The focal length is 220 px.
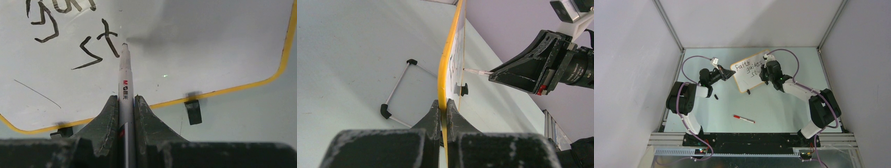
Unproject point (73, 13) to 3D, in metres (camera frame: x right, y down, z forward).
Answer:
(-0.055, -0.052, 0.156)

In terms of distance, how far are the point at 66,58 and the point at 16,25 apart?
45 millimetres

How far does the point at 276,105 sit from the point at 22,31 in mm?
252

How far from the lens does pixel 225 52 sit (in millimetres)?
196

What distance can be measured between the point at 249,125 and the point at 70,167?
0.243 meters

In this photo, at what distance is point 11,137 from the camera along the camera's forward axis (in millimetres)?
278

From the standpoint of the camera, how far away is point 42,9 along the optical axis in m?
0.151

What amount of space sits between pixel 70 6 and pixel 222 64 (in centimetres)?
13.8

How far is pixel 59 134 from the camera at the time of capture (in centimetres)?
23.7

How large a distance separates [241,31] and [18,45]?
18.0cm

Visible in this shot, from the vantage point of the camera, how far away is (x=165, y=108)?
256 millimetres

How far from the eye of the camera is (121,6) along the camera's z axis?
15.7 centimetres

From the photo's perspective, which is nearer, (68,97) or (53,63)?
(53,63)

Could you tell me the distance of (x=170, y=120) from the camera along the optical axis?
25.6 cm

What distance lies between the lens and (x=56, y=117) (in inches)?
9.32

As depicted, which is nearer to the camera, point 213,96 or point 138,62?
point 138,62

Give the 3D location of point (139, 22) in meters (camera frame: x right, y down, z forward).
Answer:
(-0.007, -0.047, 0.167)

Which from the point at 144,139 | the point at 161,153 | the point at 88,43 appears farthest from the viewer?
the point at 88,43

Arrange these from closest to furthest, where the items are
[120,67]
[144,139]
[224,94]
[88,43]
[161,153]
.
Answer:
[161,153] → [144,139] → [120,67] → [88,43] → [224,94]

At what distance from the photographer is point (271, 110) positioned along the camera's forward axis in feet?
0.801

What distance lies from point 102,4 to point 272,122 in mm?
208

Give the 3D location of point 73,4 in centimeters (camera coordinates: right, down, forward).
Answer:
(-5.4, -5.6, 15.1)

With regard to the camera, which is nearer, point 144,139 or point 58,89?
point 144,139
